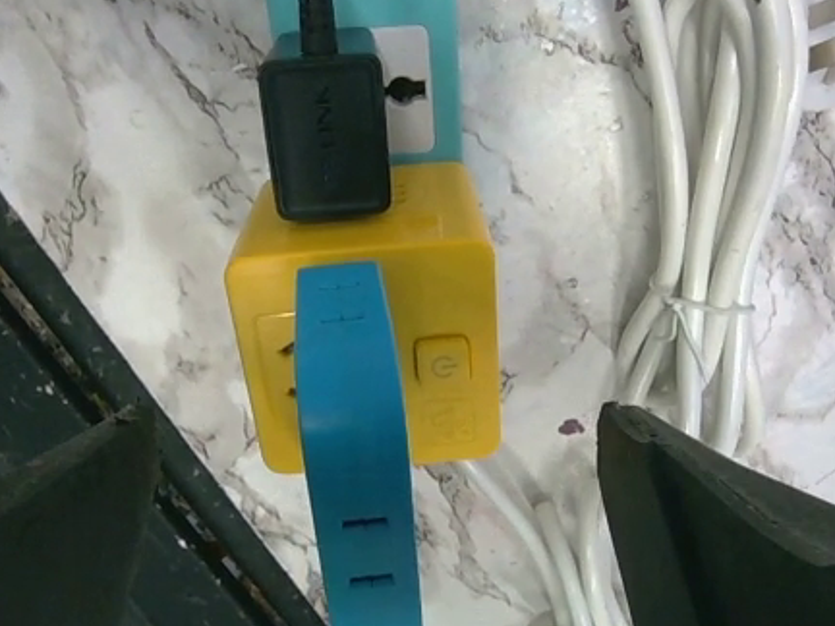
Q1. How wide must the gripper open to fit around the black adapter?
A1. 1.0 inches

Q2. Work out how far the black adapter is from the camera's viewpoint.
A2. 6.2 inches

